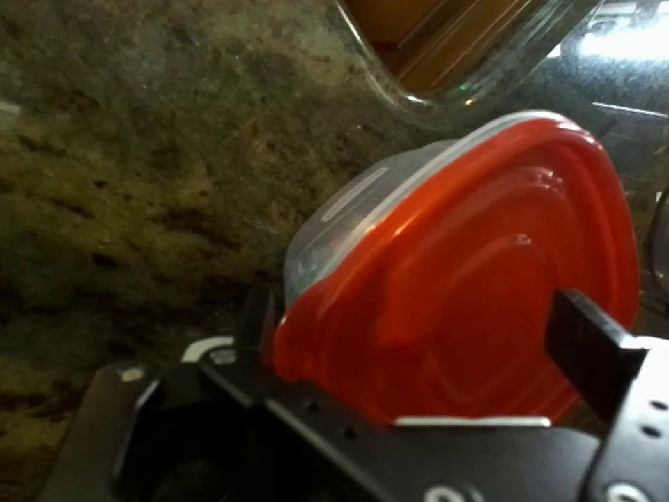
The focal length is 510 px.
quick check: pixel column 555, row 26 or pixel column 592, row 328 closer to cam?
Pixel column 592, row 328.
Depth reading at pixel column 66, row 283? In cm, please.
21 centimeters.
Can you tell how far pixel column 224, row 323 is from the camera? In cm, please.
25 centimeters.
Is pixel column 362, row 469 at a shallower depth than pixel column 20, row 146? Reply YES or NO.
YES.
